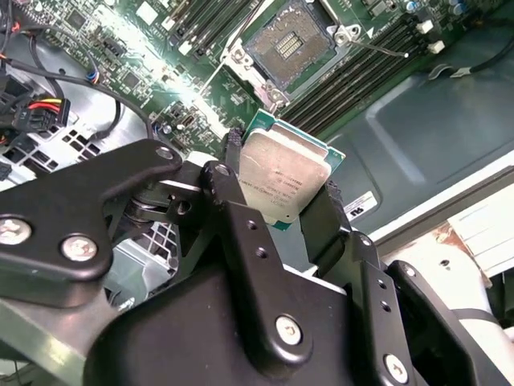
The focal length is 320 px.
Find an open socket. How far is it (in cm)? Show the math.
Pixel: (289, 44)
Edges: (259, 17), (315, 79)
Size in the image = sqrt((315 - 259)^2 + (79 - 17)^2) = 84 px
Real size: about 6.8 cm
Depth = focal length * real size / size in the image = 320 * 6.8 / 84 = 25.9 cm
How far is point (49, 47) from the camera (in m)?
0.278
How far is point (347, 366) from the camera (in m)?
0.071
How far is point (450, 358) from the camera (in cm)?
8.7
